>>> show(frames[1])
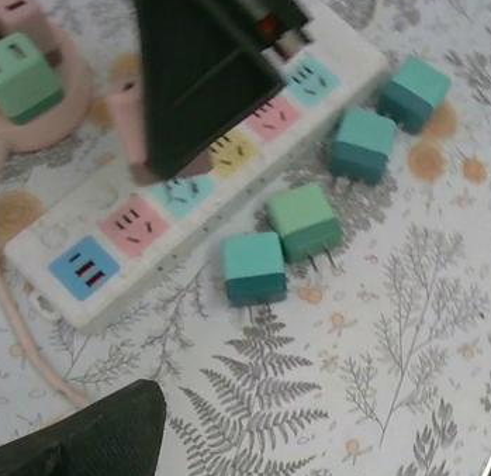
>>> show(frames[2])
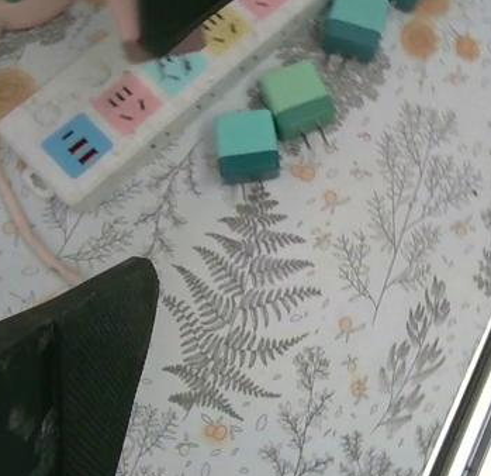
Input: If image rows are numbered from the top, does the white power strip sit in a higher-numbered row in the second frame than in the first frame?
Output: No
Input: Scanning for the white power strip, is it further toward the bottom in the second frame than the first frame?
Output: No
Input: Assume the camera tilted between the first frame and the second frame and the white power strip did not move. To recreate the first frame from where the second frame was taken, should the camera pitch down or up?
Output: Up
